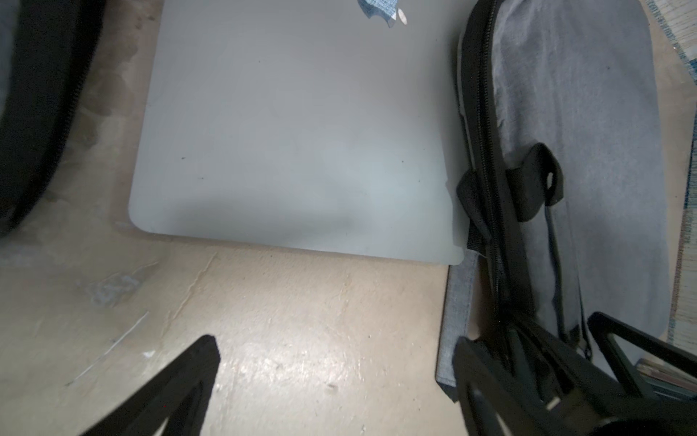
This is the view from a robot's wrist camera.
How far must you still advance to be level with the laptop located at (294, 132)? About 75mm
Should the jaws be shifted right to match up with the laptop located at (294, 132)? No
